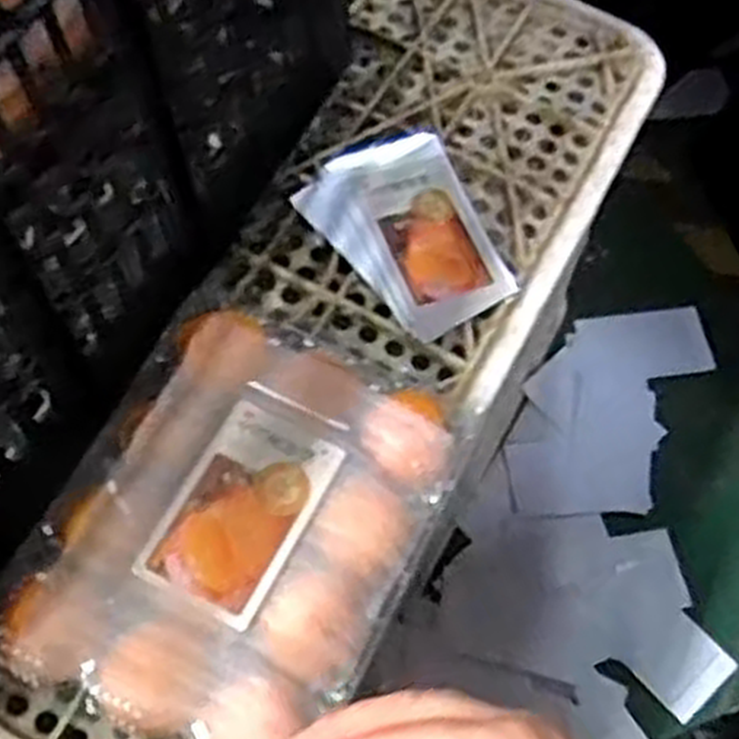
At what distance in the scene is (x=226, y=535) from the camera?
1.561 ft

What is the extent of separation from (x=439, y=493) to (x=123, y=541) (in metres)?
0.154

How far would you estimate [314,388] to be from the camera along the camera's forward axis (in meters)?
0.519

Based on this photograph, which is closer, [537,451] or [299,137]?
[299,137]

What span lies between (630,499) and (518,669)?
6.88 inches

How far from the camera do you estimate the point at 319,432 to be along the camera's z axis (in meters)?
0.505

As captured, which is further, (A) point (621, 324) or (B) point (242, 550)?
(A) point (621, 324)

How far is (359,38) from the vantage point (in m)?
0.691

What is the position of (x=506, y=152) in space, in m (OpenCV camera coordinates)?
(0.087, -0.137, 0.658)

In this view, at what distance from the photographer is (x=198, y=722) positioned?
0.442 meters

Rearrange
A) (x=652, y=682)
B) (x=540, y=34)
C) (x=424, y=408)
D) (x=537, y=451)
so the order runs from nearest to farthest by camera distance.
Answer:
(x=424, y=408), (x=540, y=34), (x=652, y=682), (x=537, y=451)

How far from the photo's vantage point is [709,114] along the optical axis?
974 mm

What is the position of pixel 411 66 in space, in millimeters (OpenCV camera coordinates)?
(28, -199, 684)

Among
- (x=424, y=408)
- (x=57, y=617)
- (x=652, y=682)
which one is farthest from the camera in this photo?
(x=652, y=682)

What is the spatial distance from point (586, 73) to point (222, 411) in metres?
0.358

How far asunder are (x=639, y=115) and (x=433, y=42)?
0.144 meters

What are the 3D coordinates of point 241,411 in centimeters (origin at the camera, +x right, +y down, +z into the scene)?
(-6.3, 2.1, 50.5)

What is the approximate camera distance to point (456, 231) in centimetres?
61.6

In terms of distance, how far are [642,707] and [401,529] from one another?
16.34 inches

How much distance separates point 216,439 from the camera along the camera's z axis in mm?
497

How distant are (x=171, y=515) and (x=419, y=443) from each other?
125 millimetres

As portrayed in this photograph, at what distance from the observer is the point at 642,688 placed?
0.810m

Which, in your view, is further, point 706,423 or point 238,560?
point 706,423
